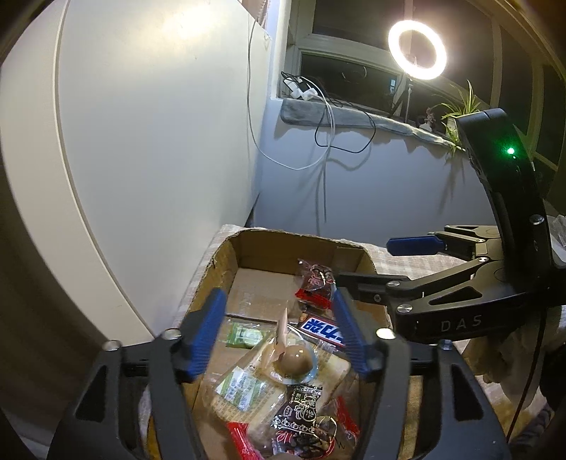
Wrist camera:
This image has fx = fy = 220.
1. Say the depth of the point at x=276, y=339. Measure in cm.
16.2 centimetres
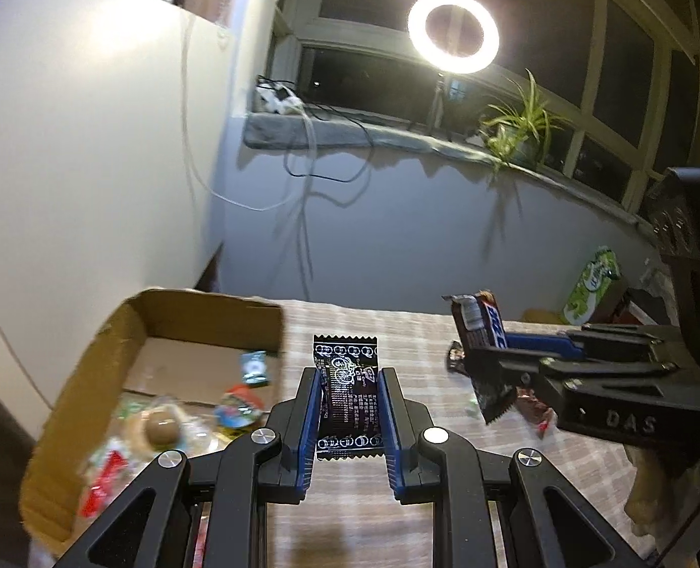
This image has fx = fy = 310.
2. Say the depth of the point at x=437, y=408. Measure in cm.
28.4 centimetres
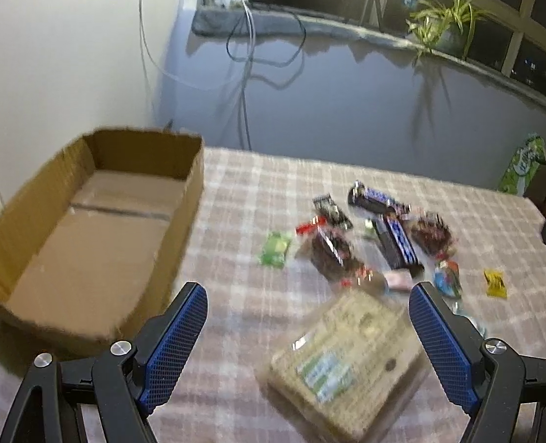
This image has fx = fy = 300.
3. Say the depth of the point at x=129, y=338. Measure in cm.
15.3 centimetres
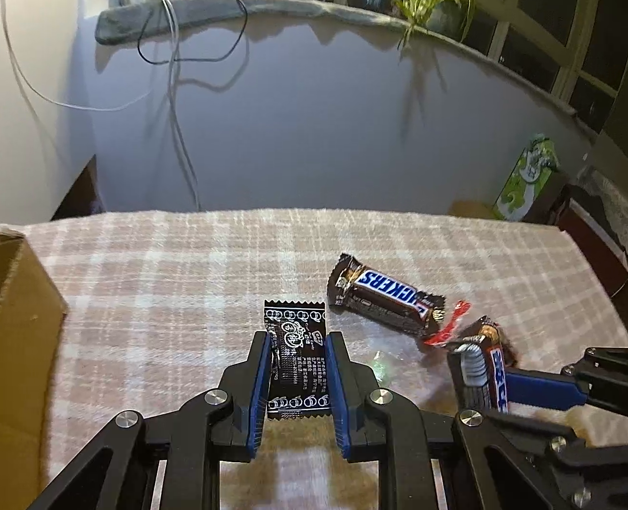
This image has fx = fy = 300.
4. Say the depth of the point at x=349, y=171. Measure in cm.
68.5 centimetres
